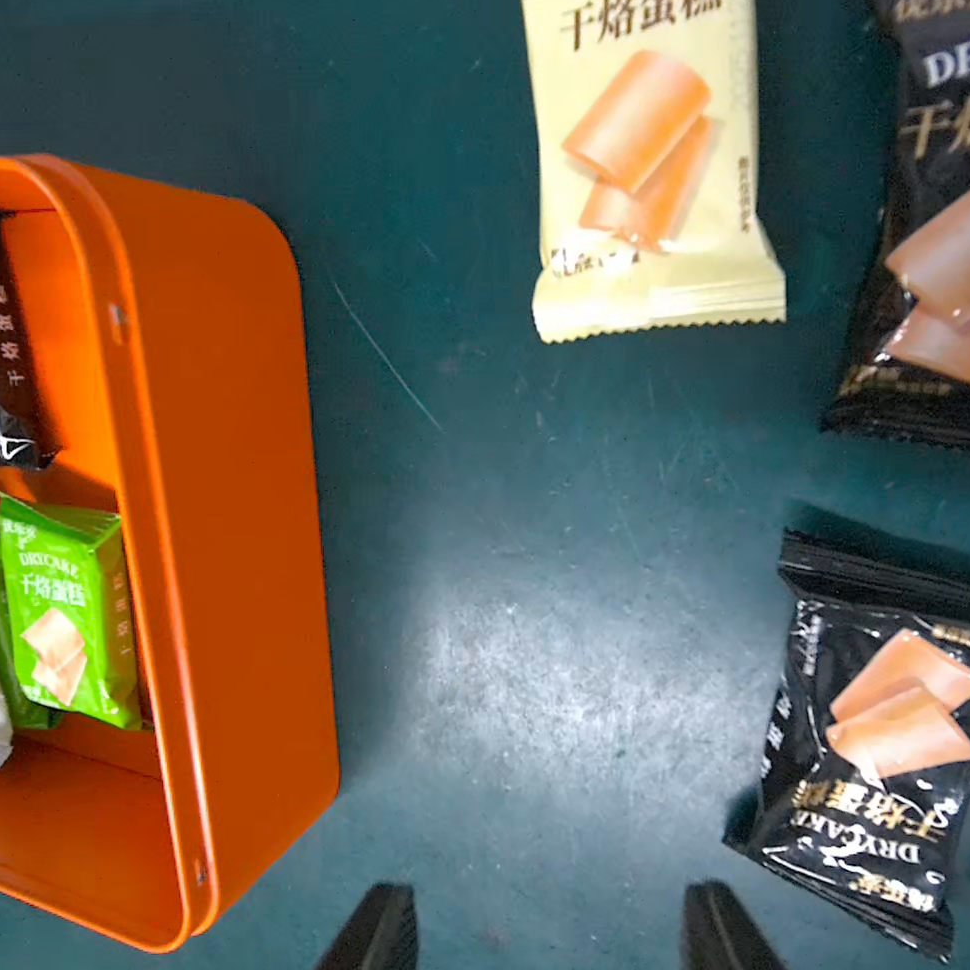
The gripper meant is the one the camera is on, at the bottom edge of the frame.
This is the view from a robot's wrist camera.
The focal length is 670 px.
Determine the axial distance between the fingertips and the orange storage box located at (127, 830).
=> Approximately 0.102 m
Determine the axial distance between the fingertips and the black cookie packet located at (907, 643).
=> Approximately 0.056 m
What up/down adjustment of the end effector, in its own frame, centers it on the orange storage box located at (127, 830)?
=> Down by 0.094 m
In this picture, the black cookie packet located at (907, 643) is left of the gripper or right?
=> Right
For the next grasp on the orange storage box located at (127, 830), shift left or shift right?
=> Left
